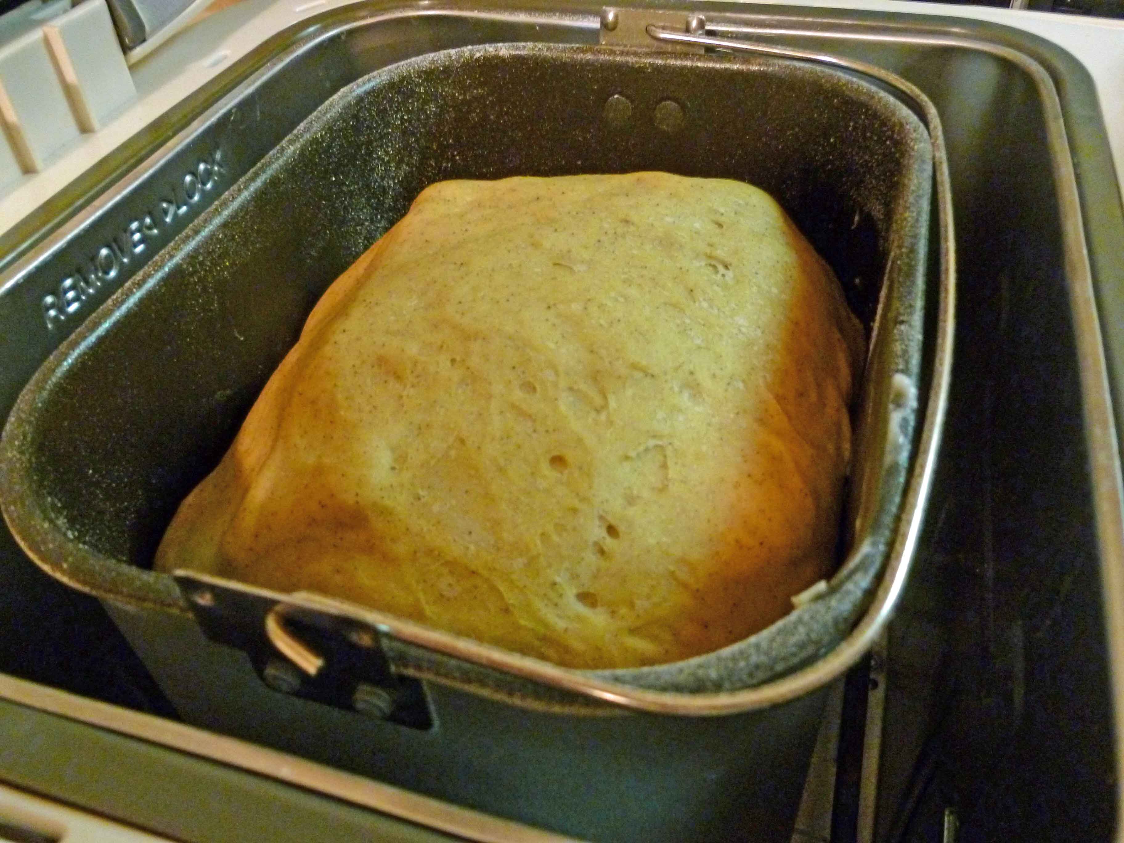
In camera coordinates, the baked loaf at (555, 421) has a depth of 9 in.
